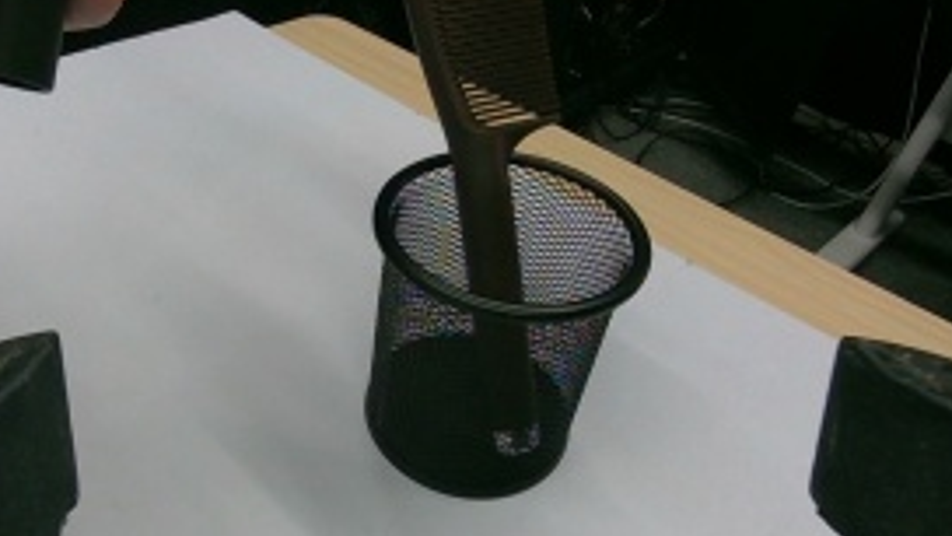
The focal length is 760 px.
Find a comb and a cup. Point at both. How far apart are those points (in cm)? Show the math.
Comb: pixel (481, 33), depth ≈ 23.7 cm
Cup: pixel (509, 348), depth ≈ 23.2 cm
Offset in the image plane ≈ 9.8 cm
Depth offset = 23.7 − 23.2 = 0.5 cm
Distance = √(offset in the image plane² + depth offset²) = √(9.8² + 0.5²) = 9.8 cm
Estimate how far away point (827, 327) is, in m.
0.404
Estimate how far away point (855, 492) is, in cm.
7.9
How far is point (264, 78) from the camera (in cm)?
52.2
